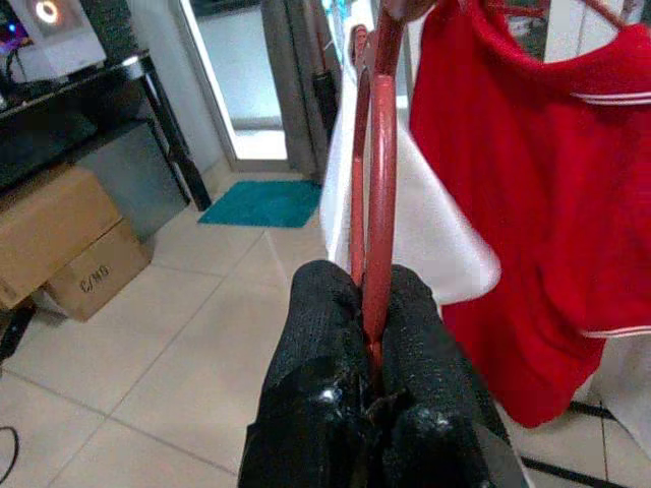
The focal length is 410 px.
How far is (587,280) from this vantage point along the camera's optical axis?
0.40m

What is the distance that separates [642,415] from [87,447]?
121.4 centimetres

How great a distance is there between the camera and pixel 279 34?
1.36m

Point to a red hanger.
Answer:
(380, 154)

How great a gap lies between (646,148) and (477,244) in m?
0.24

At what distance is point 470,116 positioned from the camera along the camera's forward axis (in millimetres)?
481

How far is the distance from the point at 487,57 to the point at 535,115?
0.09m

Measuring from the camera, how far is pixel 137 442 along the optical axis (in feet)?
3.27

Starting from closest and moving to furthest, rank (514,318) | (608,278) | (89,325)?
(608,278), (514,318), (89,325)

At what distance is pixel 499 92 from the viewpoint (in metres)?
0.42

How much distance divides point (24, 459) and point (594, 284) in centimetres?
133.4

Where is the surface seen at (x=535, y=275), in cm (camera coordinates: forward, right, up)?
(47.1, 24.2, -4.1)

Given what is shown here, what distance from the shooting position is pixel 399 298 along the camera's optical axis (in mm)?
78

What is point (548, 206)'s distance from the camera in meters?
0.41

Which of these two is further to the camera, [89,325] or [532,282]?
[89,325]

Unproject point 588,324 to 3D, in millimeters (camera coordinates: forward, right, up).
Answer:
(422, 273, -88)

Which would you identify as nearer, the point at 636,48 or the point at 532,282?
the point at 636,48

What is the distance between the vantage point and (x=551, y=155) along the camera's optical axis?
1.268ft
